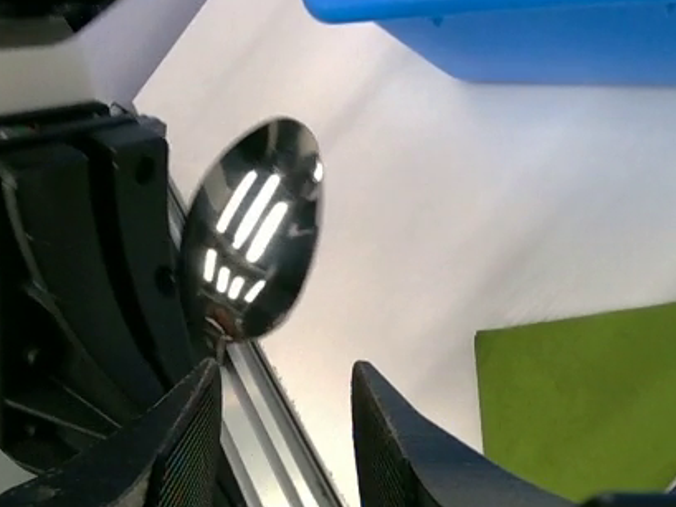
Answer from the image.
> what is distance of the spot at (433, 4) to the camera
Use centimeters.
Approximately 31.9 cm.
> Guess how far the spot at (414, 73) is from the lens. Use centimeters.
Approximately 48.0 cm.
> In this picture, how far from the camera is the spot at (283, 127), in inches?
Approximately 5.9 in.
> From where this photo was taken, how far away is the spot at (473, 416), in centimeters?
Approximately 36.3 cm.
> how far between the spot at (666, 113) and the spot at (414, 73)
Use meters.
Approximately 0.180 m.
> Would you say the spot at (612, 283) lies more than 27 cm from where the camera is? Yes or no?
Yes.
